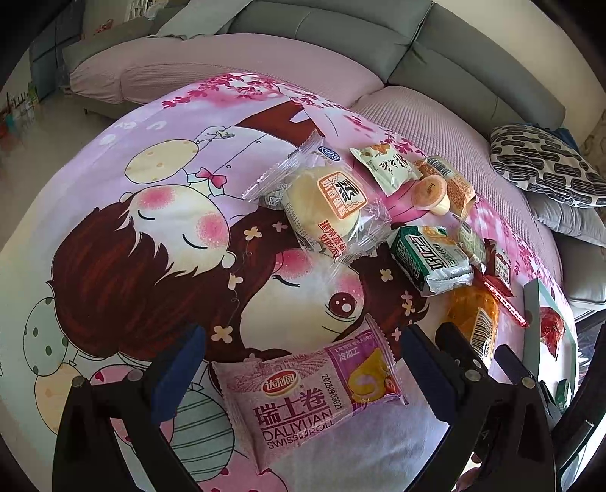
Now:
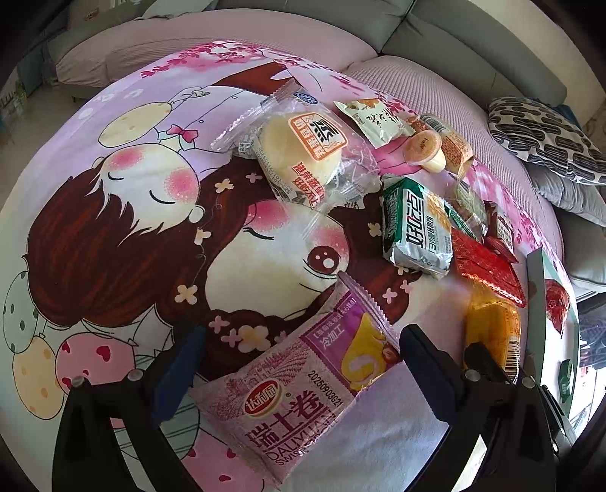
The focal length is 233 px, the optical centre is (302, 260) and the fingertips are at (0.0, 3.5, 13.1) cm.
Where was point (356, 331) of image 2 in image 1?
[368, 356]
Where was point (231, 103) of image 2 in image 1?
[256, 148]
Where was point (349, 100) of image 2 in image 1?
[363, 146]
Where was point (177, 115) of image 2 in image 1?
[205, 157]
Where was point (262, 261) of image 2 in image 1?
[289, 306]
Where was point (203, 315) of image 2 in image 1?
[237, 352]
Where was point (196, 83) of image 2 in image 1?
[219, 121]
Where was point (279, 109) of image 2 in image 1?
[306, 167]
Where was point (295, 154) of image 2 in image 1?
[322, 213]
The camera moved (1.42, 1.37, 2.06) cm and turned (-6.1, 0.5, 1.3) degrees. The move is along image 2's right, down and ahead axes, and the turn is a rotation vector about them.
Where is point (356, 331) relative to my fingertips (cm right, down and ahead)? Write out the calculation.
In image 1: (368, 356)
Lens distortion: too large to triangulate
Estimated depth ≈ 9.7 cm
Right of the camera ≈ 2.4 cm
Down from the camera ≈ 3.1 cm
From the fingertips = (right, down, depth) - fingertips = (2.4, 3.1, 9.7) - (0.0, 3.5, 13.1) = (2.4, -0.4, -3.4) cm
Would closing now pinch that exact spot? maybe
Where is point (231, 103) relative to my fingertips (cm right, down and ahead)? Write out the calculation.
In image 1: (256, 148)
Lens distortion: too large to triangulate
Estimated depth ≈ 16.0 cm
Right of the camera ≈ -6.1 cm
Down from the camera ≈ -13.5 cm
From the fingertips = (right, down, depth) - fingertips = (-6.1, -13.5, 16.0) - (0.0, 3.5, 13.1) = (-6.1, -17.0, 2.9) cm
Would closing now pinch that exact spot? no
